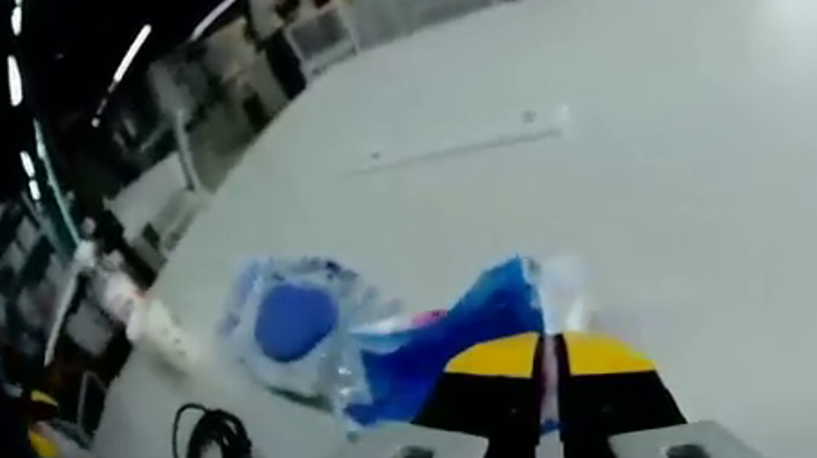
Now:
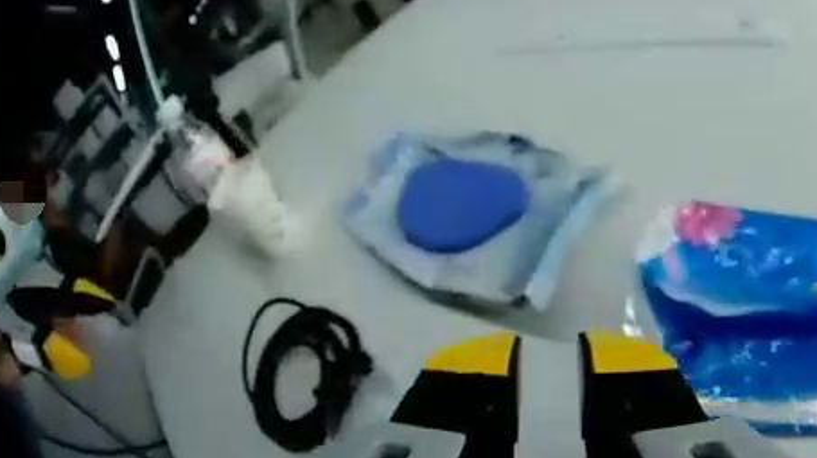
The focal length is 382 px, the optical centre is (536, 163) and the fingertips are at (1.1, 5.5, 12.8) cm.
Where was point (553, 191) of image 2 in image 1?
[350, 307]
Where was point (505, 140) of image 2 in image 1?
[323, 266]
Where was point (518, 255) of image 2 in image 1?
[329, 360]
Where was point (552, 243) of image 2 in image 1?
[347, 349]
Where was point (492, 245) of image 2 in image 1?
[314, 353]
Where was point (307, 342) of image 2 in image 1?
[213, 436]
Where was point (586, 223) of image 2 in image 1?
[366, 331]
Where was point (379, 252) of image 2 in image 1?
[248, 363]
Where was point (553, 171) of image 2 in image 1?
[349, 291]
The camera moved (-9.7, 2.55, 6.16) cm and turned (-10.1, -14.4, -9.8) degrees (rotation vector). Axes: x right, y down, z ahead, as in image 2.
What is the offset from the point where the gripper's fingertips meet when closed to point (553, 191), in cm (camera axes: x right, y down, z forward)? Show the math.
Match in image 1: (350, 307)
Lens distortion: too large to triangulate
Depth ≈ 23.6 cm
Right of the camera = (x - centre x) · depth / focal length = (553 - 536) · 23.6 / 382 = 1.1 cm
Down from the camera = (y - centre y) · depth / focal length = (191 - 163) · 23.6 / 382 = 1.7 cm
From the fingertips = (right, down, depth) - fingertips = (1.1, 1.7, 23.6) - (1.1, 5.5, 12.8) = (0.0, -3.8, 10.8) cm
Would closing now pinch that exact spot? no
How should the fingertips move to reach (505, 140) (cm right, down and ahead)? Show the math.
Match in image 1: (323, 266)
Lens distortion: too large to triangulate
Depth ≈ 28.9 cm
Right of the camera = (x - centre x) · depth / focal length = (505 - 536) · 28.9 / 382 = -2.3 cm
Down from the camera = (y - centre y) · depth / focal length = (140 - 163) · 28.9 / 382 = -1.7 cm
From the fingertips = (right, down, depth) - fingertips = (-2.3, -1.7, 28.9) - (1.1, 5.5, 12.8) = (-3.4, -7.2, 16.1) cm
Would closing now pinch that exact spot? no
